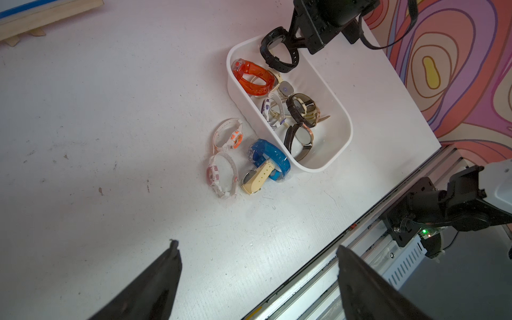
The Euclidean distance from the gripper fingertips to the white storage box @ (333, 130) is 34.9cm.
